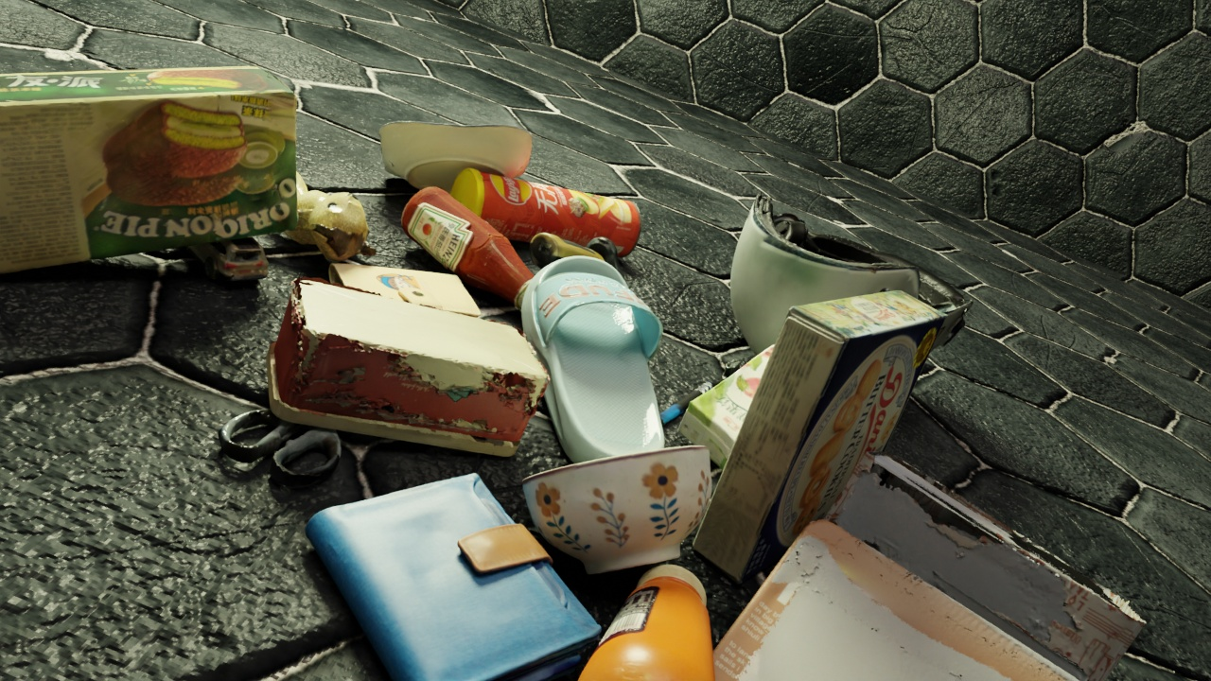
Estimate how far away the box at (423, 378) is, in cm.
57.3
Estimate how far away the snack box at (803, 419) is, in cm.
60.1
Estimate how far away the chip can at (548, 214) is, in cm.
98.1
